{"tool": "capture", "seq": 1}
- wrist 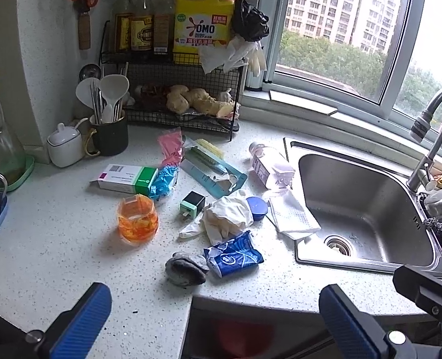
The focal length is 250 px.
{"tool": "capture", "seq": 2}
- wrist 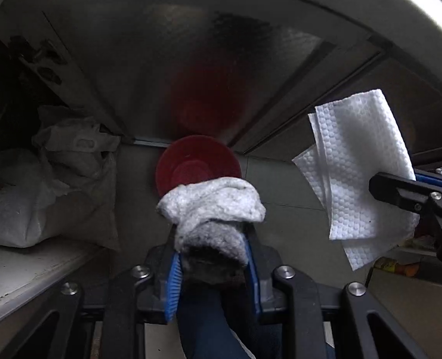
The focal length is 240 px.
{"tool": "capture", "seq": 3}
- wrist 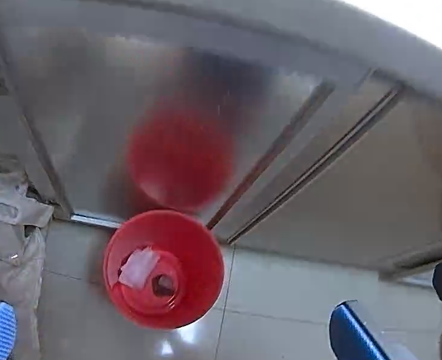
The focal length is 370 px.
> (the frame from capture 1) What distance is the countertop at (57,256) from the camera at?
31.1 centimetres
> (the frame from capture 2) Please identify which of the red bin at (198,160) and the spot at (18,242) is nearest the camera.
The spot at (18,242)
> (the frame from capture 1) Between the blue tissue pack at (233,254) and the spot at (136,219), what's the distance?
14.8 centimetres
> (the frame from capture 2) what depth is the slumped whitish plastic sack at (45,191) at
35.5 centimetres
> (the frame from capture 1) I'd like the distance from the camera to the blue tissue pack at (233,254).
34.3 centimetres
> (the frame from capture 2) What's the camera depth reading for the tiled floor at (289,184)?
87.4 centimetres
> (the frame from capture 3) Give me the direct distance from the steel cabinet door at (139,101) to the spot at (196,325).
63.0 centimetres
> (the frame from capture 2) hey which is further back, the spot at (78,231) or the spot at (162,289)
The spot at (78,231)
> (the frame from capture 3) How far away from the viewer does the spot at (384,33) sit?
21.3 centimetres
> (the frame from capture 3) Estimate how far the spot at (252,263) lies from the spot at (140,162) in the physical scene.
51.2 centimetres
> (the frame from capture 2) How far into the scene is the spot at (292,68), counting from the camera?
24.6 centimetres
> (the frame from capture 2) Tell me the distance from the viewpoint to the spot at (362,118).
11.8 centimetres
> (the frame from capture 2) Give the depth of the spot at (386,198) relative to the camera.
10.8 centimetres
